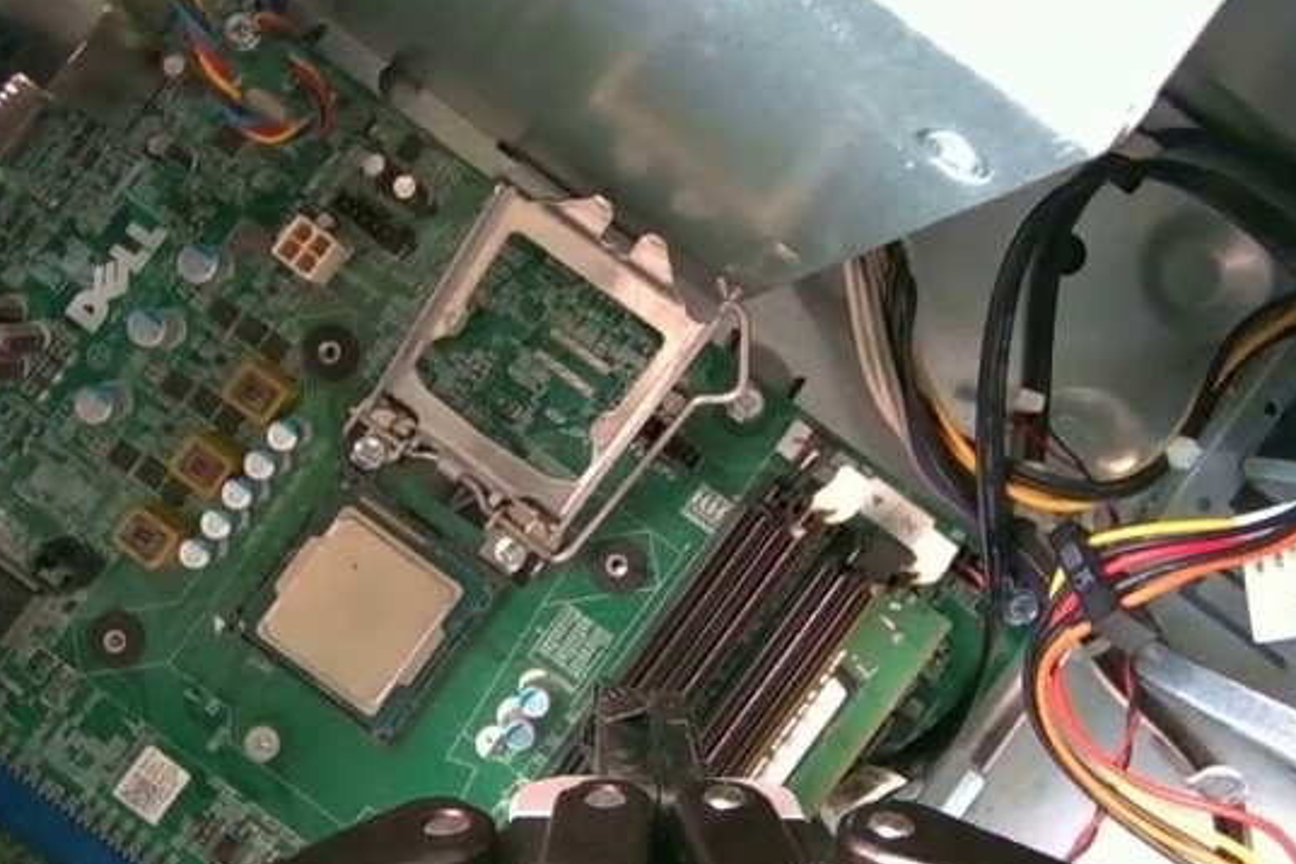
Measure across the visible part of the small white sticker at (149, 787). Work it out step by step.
Physical size ≈ 1.3 cm
Edge pixels: (133, 809), (170, 760)
Apparent size = sqrt((170 - 133)^2 + (809 - 760)^2) = 61 px
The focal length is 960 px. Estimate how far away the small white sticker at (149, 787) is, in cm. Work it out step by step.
Depth = focal length * physical size / apparent size = 960 * 1.3 / 61 = 20.5 cm
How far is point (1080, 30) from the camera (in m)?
0.06
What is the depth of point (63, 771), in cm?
19.8
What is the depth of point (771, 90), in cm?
8.8
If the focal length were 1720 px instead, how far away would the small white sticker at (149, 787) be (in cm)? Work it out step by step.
Depth = focal length * physical size / apparent size = 1720 * 1.3 / 61 = 36.7 cm
